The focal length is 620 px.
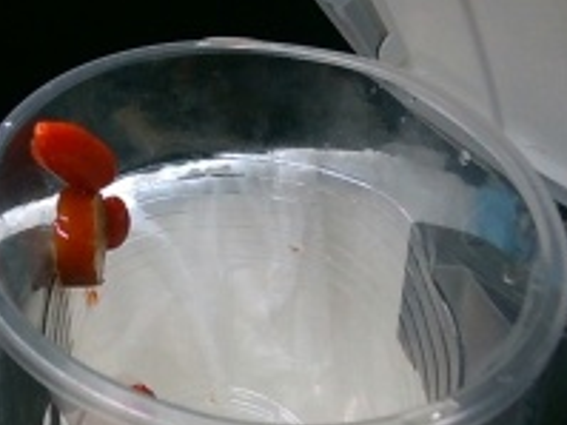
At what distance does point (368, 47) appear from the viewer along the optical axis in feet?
0.705

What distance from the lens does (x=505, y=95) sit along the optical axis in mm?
189

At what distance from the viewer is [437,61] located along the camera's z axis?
0.672 ft

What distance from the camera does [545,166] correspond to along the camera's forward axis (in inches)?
7.77

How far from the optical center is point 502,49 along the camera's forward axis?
173 mm

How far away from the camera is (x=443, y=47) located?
0.195 m

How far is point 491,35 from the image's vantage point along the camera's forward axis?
0.172 meters

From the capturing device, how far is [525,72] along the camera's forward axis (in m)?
0.173

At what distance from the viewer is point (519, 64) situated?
171 millimetres
